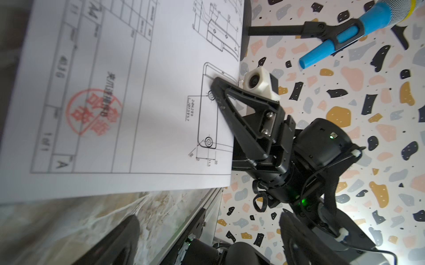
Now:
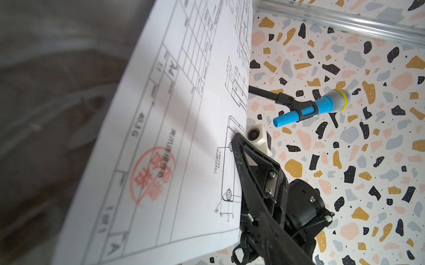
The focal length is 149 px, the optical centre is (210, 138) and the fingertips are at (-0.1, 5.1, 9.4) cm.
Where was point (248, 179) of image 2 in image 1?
[235, 122]
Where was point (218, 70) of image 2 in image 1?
[177, 10]
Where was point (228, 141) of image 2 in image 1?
[206, 90]
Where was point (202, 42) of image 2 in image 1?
out of view
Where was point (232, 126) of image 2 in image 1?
[209, 73]
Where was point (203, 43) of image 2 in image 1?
out of view
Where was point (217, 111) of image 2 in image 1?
[182, 57]
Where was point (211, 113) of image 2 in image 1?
[171, 59]
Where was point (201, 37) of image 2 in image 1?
out of view
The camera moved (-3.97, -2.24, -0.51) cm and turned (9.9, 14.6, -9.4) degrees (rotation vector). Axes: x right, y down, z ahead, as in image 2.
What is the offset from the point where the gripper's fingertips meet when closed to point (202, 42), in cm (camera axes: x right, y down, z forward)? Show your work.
Same point in image 1: out of view, so can't triangulate
Depth by eye ≈ 10.0 cm
Right of the camera ≈ -0.5 cm
Down from the camera ≈ -6.0 cm
From the fingertips = (right, down, depth) − fingertips = (-0.5, -6.0, 10.0) − (-0.1, 5.1, 9.4) = (-0.4, -11.1, 0.6) cm
Between the fingers? no
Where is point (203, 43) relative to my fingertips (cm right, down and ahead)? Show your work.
Same point in image 1: out of view, so can't triangulate
Depth by eye ≈ 10.2 cm
Right of the camera ≈ -0.4 cm
Down from the camera ≈ -6.1 cm
From the fingertips = (right, down, depth) − fingertips = (-0.4, -6.1, 10.2) − (-0.1, 5.1, 9.4) = (-0.3, -11.2, 0.8) cm
Between the fingers? no
